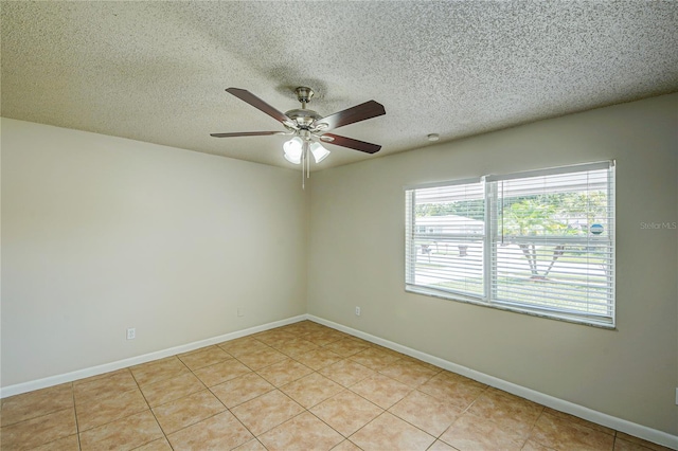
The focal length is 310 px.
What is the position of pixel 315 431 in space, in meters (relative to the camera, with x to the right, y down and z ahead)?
(-0.18, 1.56, 2.31)

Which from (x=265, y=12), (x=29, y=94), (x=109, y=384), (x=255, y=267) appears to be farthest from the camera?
(x=255, y=267)

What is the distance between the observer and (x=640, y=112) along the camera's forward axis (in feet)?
7.48

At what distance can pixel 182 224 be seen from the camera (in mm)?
3818

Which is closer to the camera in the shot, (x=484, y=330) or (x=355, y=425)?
(x=355, y=425)

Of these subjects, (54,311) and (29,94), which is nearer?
(29,94)

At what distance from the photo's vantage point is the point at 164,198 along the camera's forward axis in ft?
12.1

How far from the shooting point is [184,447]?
2133 mm

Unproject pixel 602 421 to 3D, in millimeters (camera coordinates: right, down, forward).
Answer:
(2054, 1533, 2381)

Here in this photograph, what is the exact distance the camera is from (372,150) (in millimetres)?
2396

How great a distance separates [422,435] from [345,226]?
2811 millimetres

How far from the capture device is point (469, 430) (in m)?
2.33

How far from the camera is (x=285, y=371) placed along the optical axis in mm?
3287

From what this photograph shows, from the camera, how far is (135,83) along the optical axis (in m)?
2.10

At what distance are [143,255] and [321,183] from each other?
105 inches

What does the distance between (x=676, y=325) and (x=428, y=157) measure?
247 cm

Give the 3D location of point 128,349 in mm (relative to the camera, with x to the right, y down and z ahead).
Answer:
(-2333, 1381, 3385)

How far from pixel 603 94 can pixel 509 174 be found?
0.91m

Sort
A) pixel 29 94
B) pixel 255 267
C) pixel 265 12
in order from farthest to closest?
pixel 255 267 > pixel 29 94 > pixel 265 12

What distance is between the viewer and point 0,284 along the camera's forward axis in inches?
108

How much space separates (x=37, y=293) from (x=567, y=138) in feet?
16.4

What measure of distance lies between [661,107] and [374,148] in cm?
207

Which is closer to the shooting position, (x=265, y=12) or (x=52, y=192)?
(x=265, y=12)
